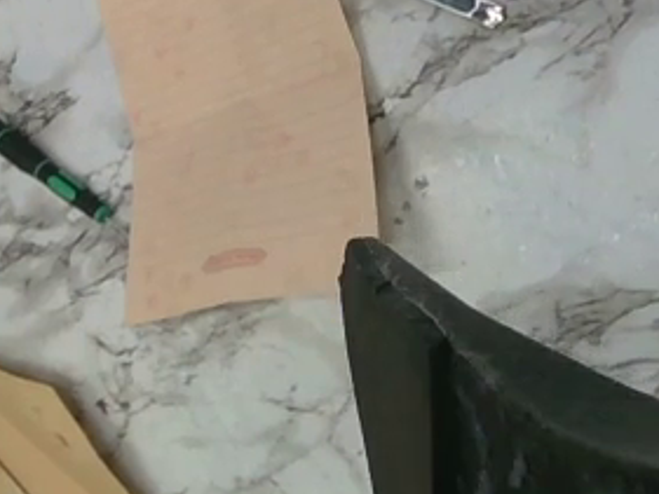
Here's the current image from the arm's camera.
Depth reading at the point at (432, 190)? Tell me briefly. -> 40.5 cm or so.
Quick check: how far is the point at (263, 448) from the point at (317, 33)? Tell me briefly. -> Best guess: 20.1 cm.
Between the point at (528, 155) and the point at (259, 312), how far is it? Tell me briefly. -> Somewhere around 15.0 cm.
